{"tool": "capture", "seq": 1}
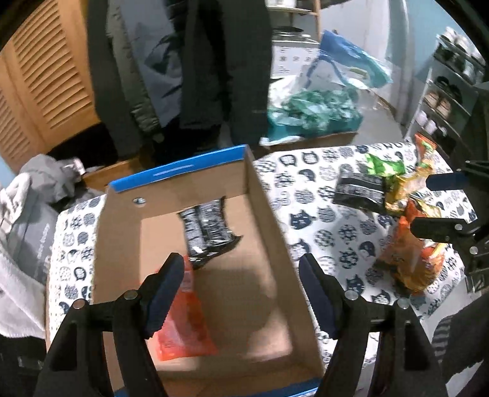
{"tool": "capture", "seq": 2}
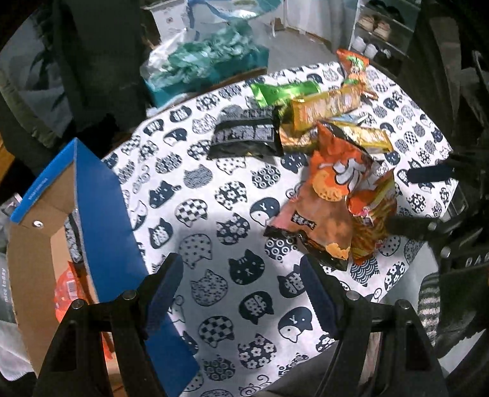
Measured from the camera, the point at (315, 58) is 105.3 centimeters away.
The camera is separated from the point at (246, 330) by 17.0 centimeters.
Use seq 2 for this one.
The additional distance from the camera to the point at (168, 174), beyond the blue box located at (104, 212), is 7.6 centimeters.
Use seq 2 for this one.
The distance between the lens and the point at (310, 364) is 14.8 centimeters.
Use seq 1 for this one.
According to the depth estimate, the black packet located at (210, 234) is 28.4 centimeters from the camera.
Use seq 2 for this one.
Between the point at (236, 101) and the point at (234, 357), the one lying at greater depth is the point at (236, 101).
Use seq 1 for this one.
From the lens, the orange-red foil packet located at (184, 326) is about 19.8 centimeters away.
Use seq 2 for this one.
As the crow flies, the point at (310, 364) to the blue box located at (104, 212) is 28.8 centimeters.
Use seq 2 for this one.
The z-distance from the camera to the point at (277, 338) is 16.1 centimeters.
